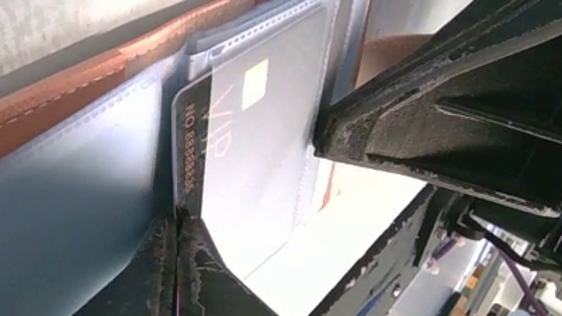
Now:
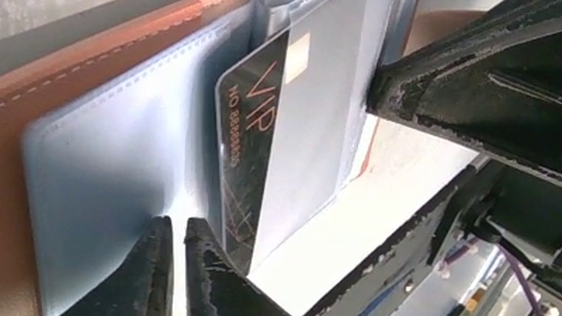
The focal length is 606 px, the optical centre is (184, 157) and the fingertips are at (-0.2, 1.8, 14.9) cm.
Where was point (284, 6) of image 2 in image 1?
[206, 52]
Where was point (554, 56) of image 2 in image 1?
[501, 80]
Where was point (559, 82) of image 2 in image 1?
[508, 105]
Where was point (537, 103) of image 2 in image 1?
[488, 128]
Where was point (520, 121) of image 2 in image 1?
[473, 148]
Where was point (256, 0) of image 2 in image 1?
[188, 46]
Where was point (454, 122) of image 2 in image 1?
[406, 157]
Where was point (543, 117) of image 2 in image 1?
[495, 142]
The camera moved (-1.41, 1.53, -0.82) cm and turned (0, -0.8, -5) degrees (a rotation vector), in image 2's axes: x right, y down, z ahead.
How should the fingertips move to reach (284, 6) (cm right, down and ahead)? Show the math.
Same point in image 1: (206, 52)
Lens distortion: small
Corrected for the turn = (206, 52) rotated by (0, 0.8, 5) degrees = (224, 55)
Shift in x = 224 - 284 = -60 px
Pixels from centre = 224 - 184 = 40 px
Depth = (focal length × move right - pixels from centre × move ahead) / shift = (606 × (-1.41) - 40 × (-0.82)) / (-60) = (-854.46 - (-32.8)) / (-60) = -821.66 / (-60) = 13.7 cm
Right of the camera = (x - centre x) × depth / focal length = (284 - 184) × 13.7 / 606 = 2.3 cm
Down from the camera = (y - centre y) × depth / focal length = (6 - 157) × 13.7 / 606 = -3.4 cm
From the fingertips = (right, down, depth) - fingertips = (2.3, -3.4, 13.7) - (-0.2, 1.8, 14.9) = (2.5, -5.2, -1.2) cm
Is that point where the fingertips would close? no
